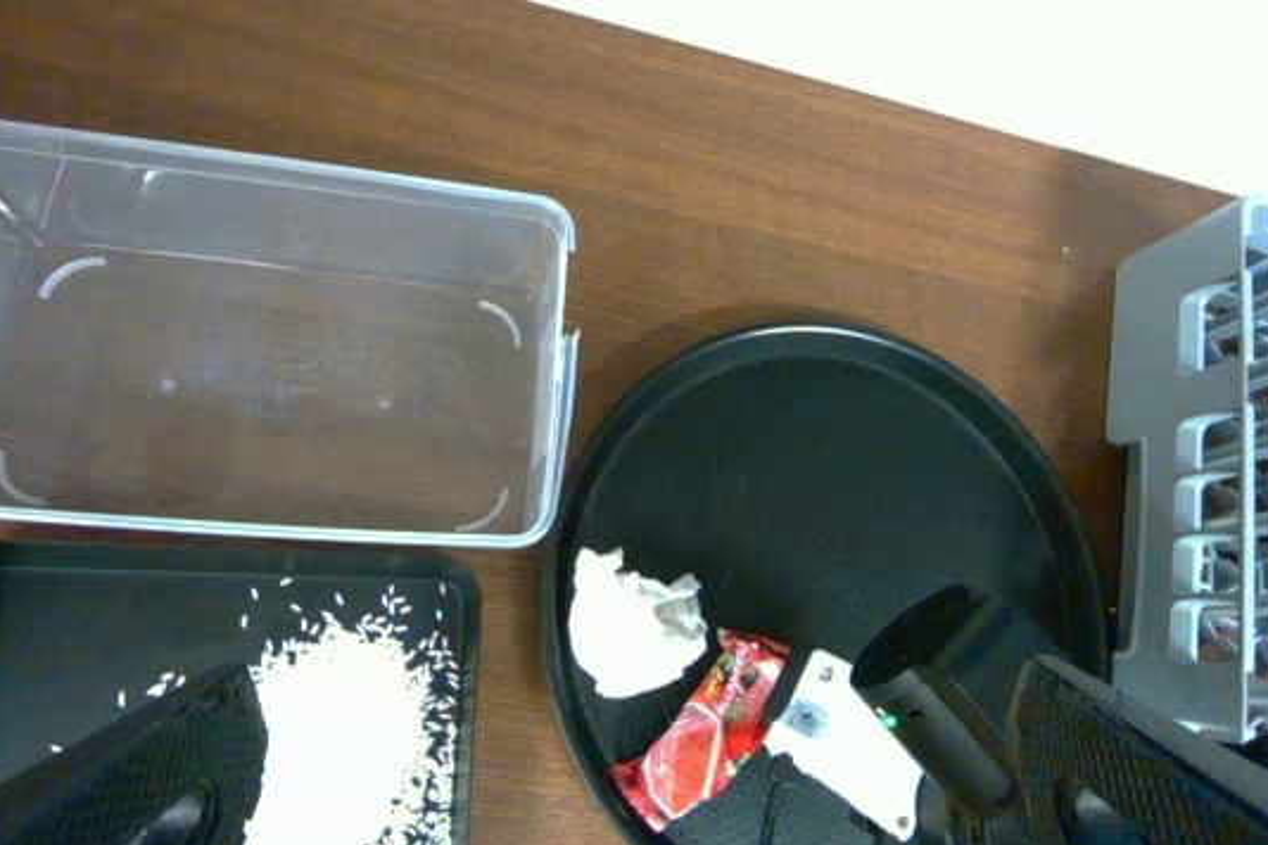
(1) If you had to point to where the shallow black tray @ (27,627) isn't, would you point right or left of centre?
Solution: Right
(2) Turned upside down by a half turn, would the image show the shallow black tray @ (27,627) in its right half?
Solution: Yes
